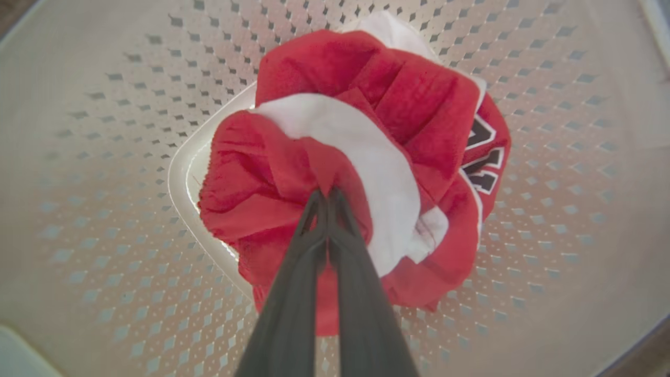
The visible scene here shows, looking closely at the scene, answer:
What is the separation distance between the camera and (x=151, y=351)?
138mm

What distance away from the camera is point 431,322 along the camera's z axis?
0.177 metres

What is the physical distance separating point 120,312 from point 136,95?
11.8 centimetres

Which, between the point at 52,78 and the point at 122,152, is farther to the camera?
the point at 122,152

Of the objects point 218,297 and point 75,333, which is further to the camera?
point 218,297

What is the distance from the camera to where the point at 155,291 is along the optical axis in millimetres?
161

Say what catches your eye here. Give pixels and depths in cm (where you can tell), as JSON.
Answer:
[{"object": "red clothes", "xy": [293, 172]}, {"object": "basket", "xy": [104, 156], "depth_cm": 14.2}]

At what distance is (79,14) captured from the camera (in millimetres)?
82

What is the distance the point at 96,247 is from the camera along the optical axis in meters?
0.137

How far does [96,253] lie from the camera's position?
136 millimetres

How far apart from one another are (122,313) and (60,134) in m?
0.098

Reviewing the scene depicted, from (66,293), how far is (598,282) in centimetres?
27.0

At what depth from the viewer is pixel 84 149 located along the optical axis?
0.129 m

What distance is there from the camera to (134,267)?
0.155 metres

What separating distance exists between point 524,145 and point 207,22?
223 millimetres

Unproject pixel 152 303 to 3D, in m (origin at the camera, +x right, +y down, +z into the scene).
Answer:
(-0.111, 0.076, 0.154)

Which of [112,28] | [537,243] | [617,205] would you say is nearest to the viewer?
[112,28]

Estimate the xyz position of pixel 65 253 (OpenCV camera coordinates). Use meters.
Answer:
(-0.133, 0.036, 0.122)
